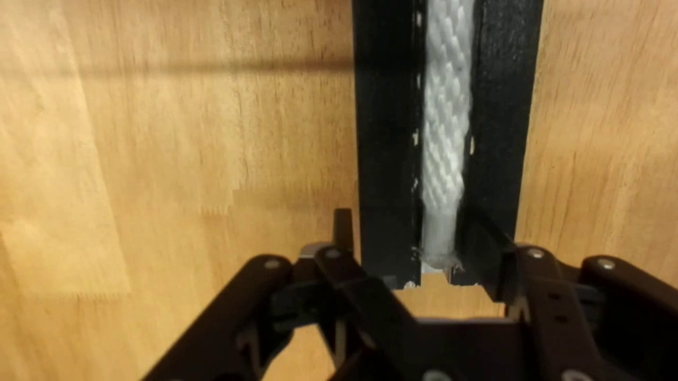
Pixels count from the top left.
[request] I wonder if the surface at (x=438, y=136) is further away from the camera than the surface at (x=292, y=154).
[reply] No
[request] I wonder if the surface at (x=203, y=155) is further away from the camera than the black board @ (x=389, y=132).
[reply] Yes
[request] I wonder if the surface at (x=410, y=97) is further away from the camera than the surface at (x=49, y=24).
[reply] No
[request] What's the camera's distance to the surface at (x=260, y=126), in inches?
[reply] Approx. 8.5 in
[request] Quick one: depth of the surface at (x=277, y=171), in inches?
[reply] Approx. 8.9 in
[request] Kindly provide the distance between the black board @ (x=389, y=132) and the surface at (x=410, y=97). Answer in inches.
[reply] Approx. 0.6 in
